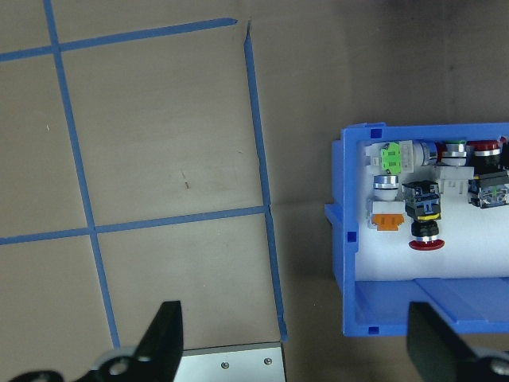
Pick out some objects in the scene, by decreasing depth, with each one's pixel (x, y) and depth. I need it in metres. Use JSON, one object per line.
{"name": "white metal plate", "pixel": [263, 362], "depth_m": 0.510}
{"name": "blue tape strip", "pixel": [78, 231], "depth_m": 0.500}
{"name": "blue tape strip", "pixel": [43, 50], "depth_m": 0.462}
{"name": "blue plastic bin", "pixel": [468, 305], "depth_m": 0.389}

